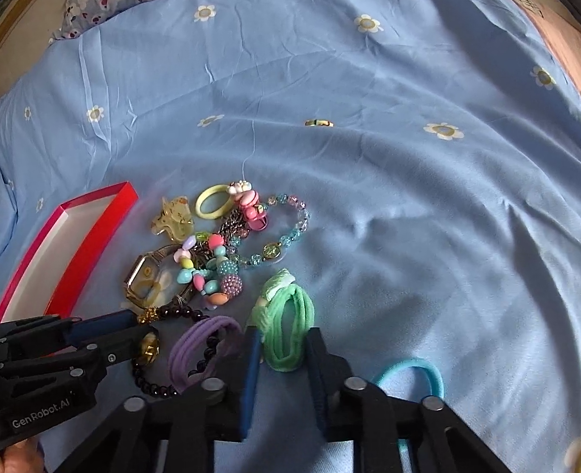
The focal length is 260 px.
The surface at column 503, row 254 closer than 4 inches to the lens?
No
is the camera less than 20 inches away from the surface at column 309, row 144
Yes
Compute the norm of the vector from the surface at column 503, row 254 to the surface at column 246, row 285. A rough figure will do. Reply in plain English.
About 7 inches apart.
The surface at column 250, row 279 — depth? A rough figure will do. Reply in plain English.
Close to 6 inches.
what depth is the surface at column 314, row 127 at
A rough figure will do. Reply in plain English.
The camera is 10 inches from the surface at column 314, row 127.
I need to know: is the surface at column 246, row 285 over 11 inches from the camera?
No
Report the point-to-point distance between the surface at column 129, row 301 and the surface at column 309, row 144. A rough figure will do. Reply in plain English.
Looks like 8 inches.
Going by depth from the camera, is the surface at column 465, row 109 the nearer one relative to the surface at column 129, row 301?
No
